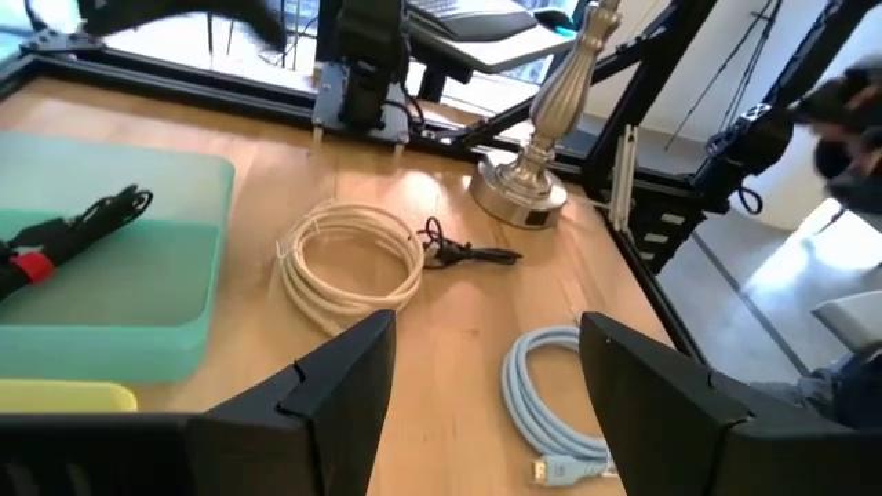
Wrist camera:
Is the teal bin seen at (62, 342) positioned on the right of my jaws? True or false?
false
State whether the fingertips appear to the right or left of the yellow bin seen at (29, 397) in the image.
right
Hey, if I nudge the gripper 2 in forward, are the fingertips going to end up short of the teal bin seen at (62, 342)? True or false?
true
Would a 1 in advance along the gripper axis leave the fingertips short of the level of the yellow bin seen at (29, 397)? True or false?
true
